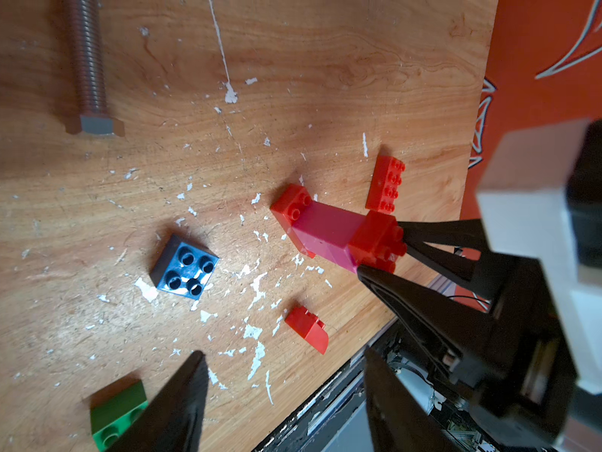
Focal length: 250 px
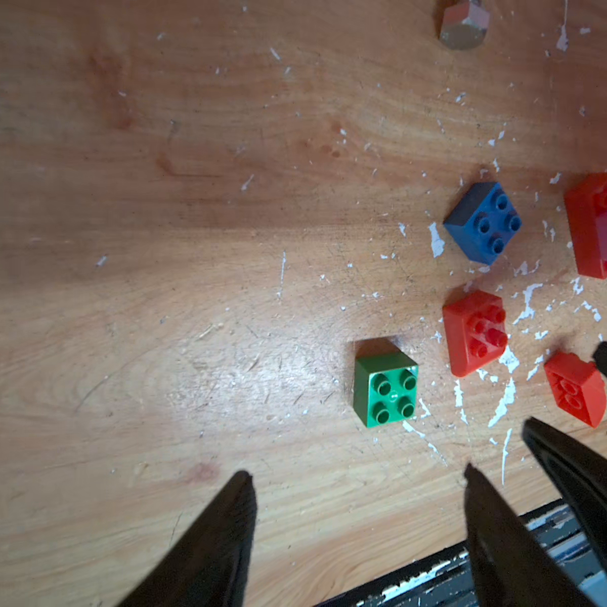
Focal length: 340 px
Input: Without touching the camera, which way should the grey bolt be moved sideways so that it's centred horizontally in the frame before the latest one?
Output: right
